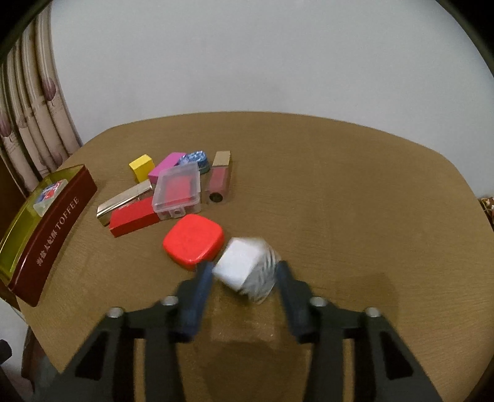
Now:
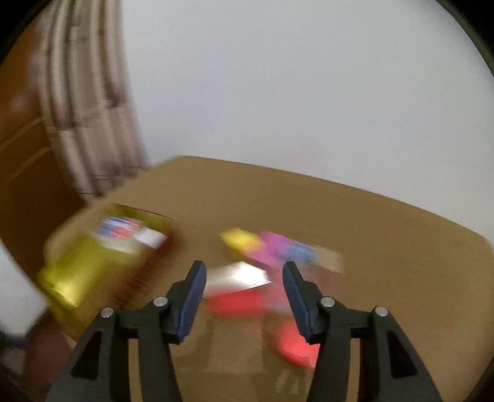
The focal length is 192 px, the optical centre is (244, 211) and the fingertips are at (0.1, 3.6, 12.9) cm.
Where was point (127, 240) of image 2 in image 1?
[52, 197]
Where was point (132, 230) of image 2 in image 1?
[56, 188]
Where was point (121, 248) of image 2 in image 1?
[47, 205]
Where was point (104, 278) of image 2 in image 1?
[32, 236]
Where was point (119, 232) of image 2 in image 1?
[47, 194]
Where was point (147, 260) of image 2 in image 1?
[62, 202]
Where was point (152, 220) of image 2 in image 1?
[71, 174]
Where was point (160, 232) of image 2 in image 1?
[74, 178]
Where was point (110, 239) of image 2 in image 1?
[41, 202]
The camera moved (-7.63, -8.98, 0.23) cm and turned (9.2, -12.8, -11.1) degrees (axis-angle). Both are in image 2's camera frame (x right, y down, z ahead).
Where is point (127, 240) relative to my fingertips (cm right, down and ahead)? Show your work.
Same point in image 1: (52, 197)
Lens distortion: too large to triangulate
Depth: about 26.6 cm
Right of the camera: about -18.9 cm
Down from the camera: about 4.7 cm
Offset = (right, down, depth) - fingertips = (-18.9, 4.7, 26.6) - (0.1, 3.6, 12.9) = (-19.0, 1.1, 13.7) cm
If I closed now, would that point be between the fingertips? no
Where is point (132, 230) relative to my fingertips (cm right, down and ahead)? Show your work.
Same point in image 1: (56, 188)
Lens distortion: too large to triangulate
Depth: about 27.5 cm
Right of the camera: about -18.3 cm
Down from the camera: about 3.1 cm
Offset = (right, down, depth) - fingertips = (-18.3, 3.1, 27.5) - (0.1, 3.6, 12.9) = (-18.4, -0.5, 14.6) cm
If I closed now, would that point be between the fingertips? no
